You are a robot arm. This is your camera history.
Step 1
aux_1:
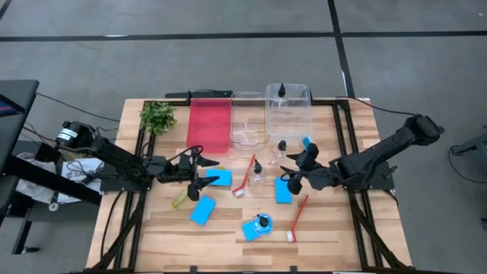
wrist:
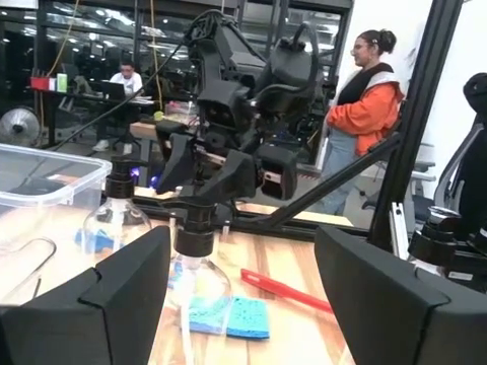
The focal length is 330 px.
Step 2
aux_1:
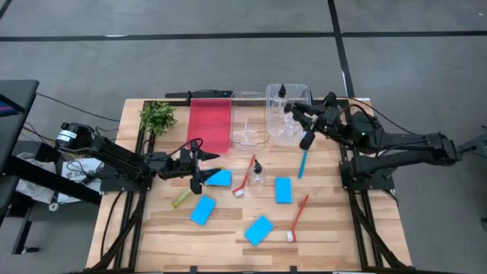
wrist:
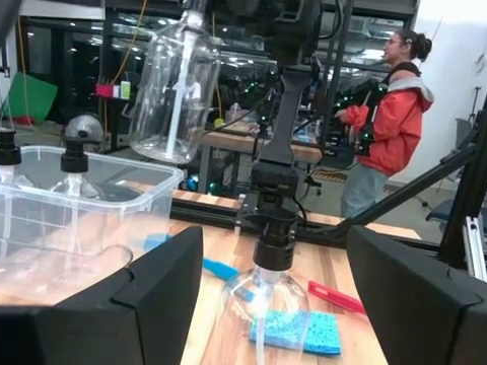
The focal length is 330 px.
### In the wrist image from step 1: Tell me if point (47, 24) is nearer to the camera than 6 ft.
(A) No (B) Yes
(A)

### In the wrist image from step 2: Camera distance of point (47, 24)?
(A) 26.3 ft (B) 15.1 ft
(B)

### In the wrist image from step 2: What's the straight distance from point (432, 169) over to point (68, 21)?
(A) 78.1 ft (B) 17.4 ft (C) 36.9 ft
(B)

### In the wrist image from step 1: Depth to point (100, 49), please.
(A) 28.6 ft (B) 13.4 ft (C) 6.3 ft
(B)

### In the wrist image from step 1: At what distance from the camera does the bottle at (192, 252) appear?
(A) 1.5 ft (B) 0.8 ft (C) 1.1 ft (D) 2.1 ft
(B)

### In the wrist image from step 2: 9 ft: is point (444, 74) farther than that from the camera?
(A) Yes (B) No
(A)

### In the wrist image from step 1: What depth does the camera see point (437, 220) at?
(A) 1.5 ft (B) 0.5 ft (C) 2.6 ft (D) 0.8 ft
(D)

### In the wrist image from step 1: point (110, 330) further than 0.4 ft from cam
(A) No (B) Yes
(A)

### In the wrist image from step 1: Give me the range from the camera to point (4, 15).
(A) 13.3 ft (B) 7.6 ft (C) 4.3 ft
(A)

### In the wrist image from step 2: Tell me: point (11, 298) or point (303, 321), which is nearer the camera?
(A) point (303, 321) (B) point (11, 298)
(A)

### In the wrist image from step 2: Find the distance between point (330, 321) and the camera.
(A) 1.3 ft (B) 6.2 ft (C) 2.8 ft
(A)

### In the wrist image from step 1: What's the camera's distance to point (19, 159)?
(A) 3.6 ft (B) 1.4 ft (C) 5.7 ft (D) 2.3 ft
(B)

